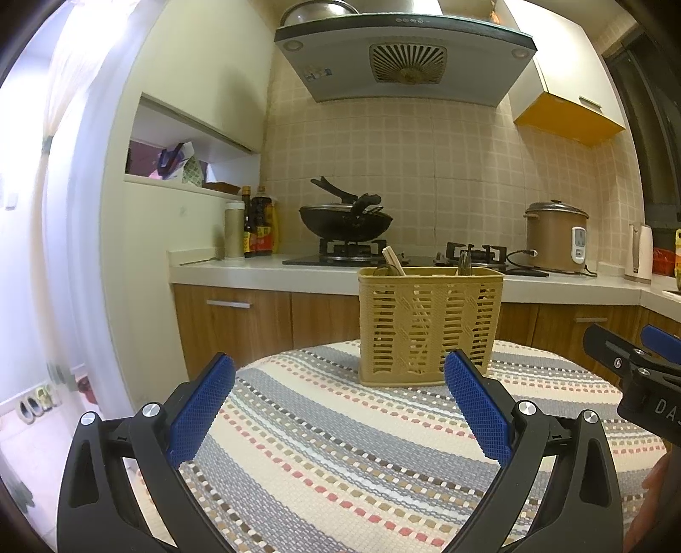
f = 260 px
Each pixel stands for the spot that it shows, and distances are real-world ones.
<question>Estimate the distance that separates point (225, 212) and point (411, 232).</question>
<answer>roughly 29.6 inches</answer>
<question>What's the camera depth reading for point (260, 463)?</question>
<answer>Maybe 7.5 inches.</answer>
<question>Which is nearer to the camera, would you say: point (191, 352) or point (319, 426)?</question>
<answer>Point (319, 426), by the look of it.</answer>
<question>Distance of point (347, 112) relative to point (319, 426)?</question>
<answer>Around 48.9 inches, point to point.</answer>
